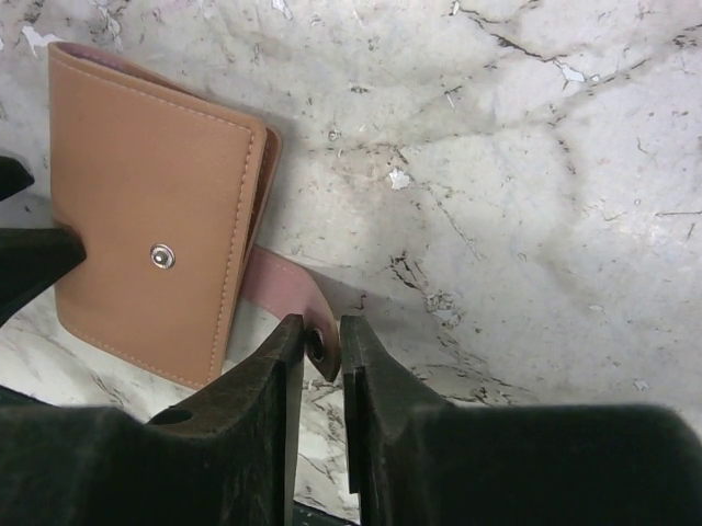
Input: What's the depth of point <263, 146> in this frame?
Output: 132 millimetres
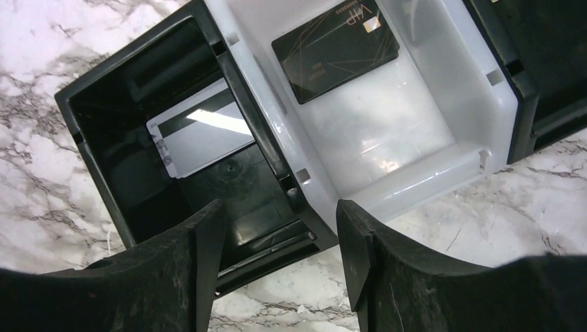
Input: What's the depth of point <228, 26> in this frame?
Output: 174 millimetres
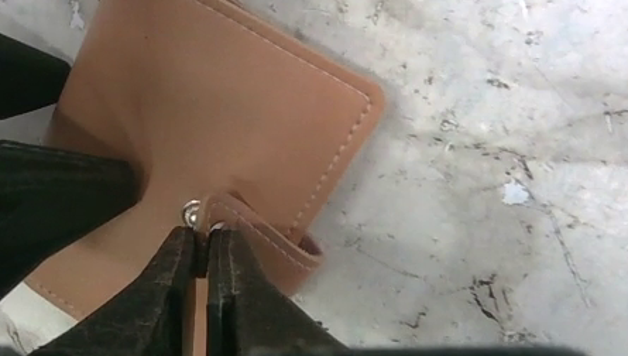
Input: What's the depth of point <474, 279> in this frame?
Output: 164 millimetres
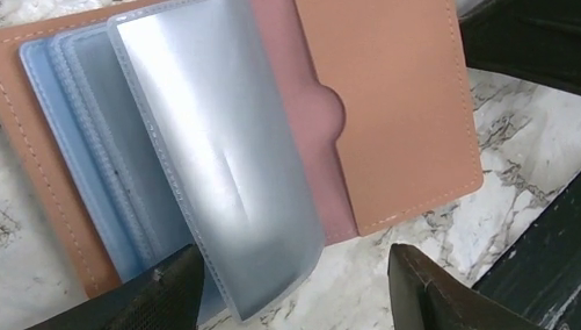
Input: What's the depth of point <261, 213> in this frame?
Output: 159 millimetres
